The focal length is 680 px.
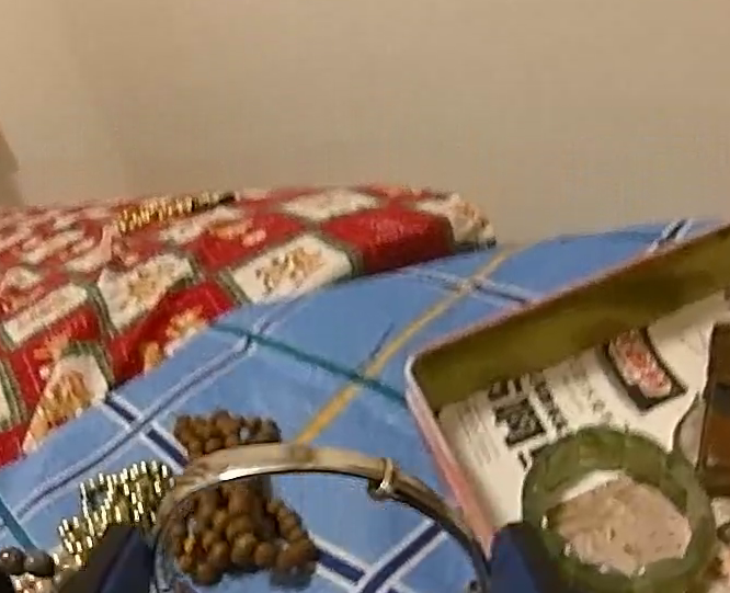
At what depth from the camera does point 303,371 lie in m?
0.31

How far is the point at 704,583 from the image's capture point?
16.0 centimetres

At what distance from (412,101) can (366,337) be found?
4.089 ft

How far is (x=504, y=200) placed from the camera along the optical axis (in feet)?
4.82

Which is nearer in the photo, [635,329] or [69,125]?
[635,329]

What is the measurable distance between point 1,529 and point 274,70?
5.100 ft

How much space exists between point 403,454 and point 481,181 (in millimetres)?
1295

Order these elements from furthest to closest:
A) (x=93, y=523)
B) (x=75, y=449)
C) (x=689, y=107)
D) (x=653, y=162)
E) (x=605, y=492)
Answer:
(x=653, y=162) > (x=689, y=107) > (x=75, y=449) > (x=93, y=523) > (x=605, y=492)

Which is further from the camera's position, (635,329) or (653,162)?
(653,162)

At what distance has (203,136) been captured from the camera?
6.359 ft

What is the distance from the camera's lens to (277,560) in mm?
213

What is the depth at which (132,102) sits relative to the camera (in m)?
2.04

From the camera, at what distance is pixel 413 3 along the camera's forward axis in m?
1.33

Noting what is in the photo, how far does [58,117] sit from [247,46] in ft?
2.91

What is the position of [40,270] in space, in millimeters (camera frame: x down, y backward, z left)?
(-35, -683, 357)

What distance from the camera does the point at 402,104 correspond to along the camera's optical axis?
1489mm

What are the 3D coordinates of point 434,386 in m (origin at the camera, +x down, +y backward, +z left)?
(0.031, -0.234, -0.025)
